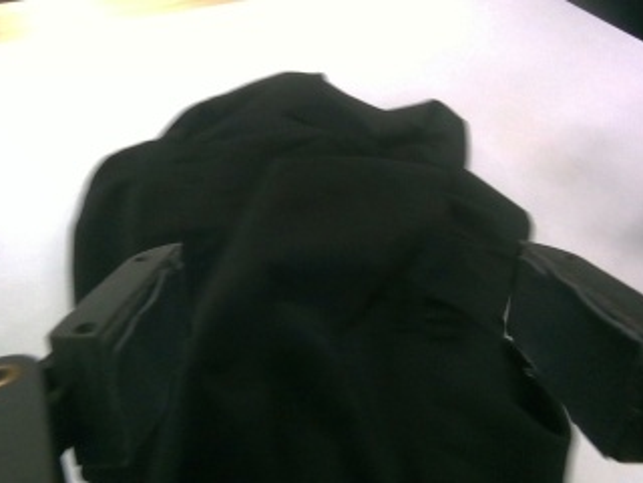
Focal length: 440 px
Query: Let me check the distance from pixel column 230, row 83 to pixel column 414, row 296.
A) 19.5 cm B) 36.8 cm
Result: A
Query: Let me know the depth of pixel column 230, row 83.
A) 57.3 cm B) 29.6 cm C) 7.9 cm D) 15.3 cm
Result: B
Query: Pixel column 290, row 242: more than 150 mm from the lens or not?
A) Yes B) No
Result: A
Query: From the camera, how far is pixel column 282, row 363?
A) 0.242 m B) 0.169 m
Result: B
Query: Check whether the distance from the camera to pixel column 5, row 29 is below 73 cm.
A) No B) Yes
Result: B
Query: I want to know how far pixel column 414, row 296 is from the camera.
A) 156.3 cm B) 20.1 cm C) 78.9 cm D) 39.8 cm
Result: B
